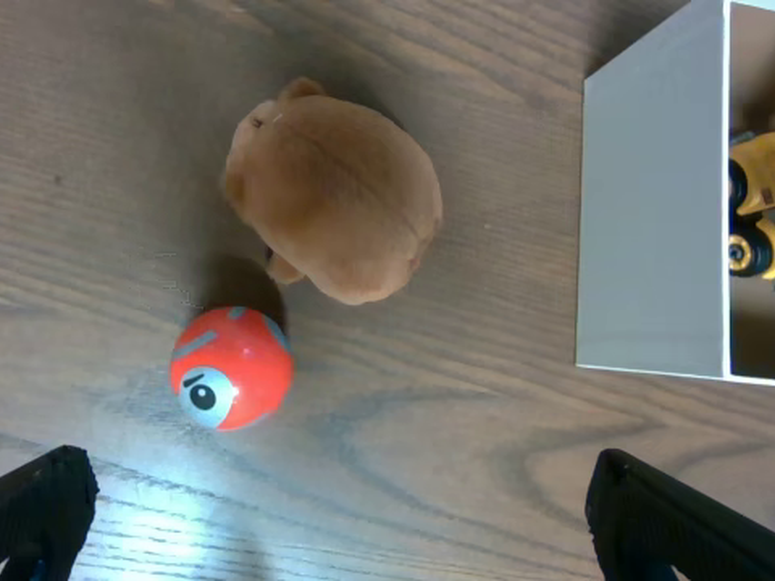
The arm must reach the brown plush toy, starting from the eye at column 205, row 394; which direction across the image is that, right or left?
1: left
2: right
Answer:
2
Assuming x increases rightward, does the eye have a smaller x-coordinate than the image's centre pixel?
1: no
2: yes
Answer:
2
Would it be wrong to call the orange ball the larger one compared with the eye?
1: yes
2: no
Answer:
2
Of the two sideways gaps around the orange ball, is the gap to the left border the smaller one?
1: no
2: yes
Answer:
2
Would placing the eye require more free space than placing the orange ball?
1: yes
2: no
Answer:
2
